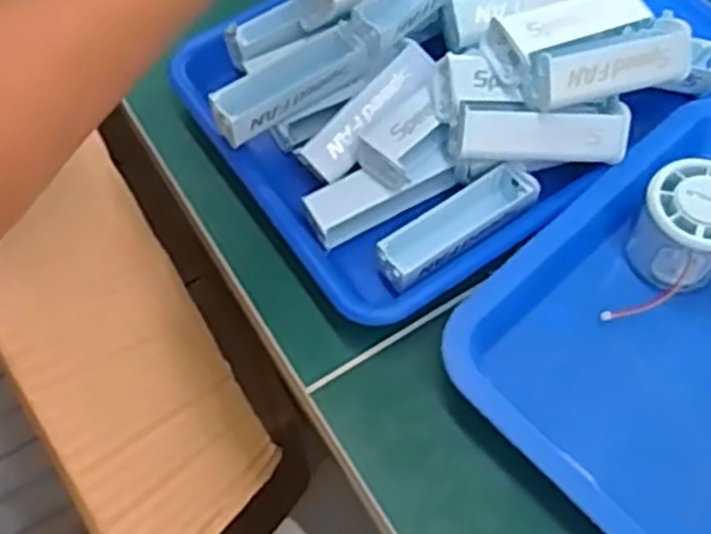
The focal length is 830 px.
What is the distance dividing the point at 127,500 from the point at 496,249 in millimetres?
243

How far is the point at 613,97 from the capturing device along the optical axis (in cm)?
48.7

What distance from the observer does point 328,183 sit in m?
0.51

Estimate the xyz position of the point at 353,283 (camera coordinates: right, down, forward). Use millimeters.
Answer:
(-1, 9, 495)

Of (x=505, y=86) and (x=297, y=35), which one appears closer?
(x=505, y=86)

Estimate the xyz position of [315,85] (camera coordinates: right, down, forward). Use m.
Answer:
(-0.025, -0.114, 0.511)

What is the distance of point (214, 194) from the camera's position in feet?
1.77

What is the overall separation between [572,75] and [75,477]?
0.32m

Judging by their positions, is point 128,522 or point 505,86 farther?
point 505,86

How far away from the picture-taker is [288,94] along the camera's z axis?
1.651ft

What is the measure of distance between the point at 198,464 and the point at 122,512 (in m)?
0.07

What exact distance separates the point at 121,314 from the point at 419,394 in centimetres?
16.7

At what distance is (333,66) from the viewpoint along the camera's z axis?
0.51 metres

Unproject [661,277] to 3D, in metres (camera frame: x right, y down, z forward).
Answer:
(0.175, 0.006, 0.480)

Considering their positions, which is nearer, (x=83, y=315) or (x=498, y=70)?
(x=83, y=315)

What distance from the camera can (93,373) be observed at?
39.0 centimetres

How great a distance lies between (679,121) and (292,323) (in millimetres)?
265

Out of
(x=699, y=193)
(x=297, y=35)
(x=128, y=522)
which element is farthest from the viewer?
(x=297, y=35)

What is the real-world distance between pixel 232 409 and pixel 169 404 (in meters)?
0.06

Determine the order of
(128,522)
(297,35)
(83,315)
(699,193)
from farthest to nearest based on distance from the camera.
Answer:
(297,35) > (699,193) > (83,315) > (128,522)

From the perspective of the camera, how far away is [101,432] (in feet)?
1.22

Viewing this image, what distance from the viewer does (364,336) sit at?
0.48 m

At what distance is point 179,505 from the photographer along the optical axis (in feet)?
1.28
